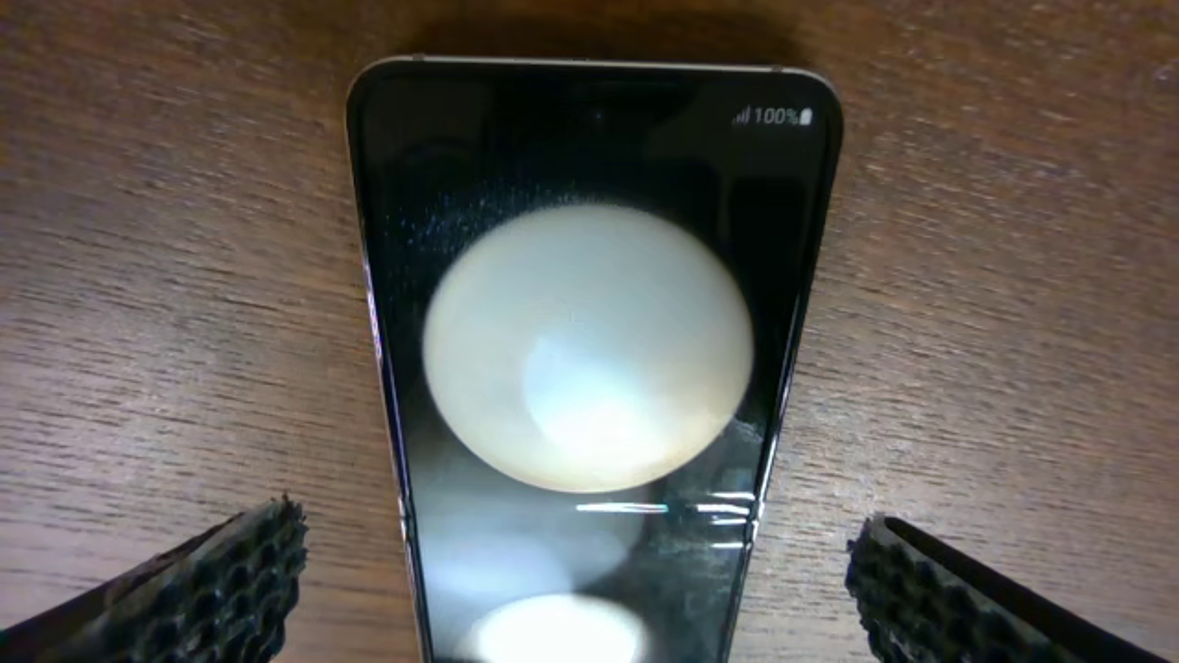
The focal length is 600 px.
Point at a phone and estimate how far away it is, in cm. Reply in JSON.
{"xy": [592, 194], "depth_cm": 9.1}
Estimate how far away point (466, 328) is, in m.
0.099
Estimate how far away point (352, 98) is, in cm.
8.6
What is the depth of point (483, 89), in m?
0.084
